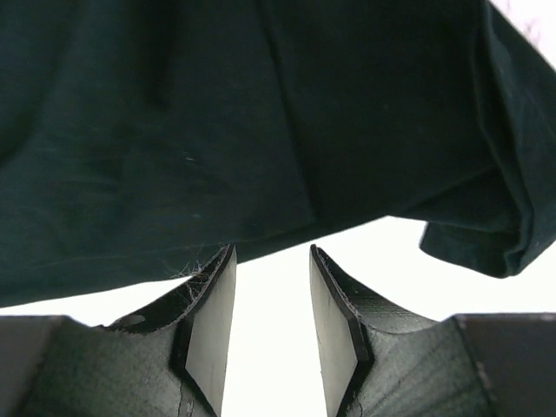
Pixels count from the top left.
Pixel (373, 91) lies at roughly 141 millimeters from the camera.
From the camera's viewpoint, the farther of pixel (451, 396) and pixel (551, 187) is pixel (551, 187).
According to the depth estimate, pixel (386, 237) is 183 millimeters from the camera.
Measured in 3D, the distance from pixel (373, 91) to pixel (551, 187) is 73 millimeters.
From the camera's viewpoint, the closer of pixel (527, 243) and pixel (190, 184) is pixel (527, 243).
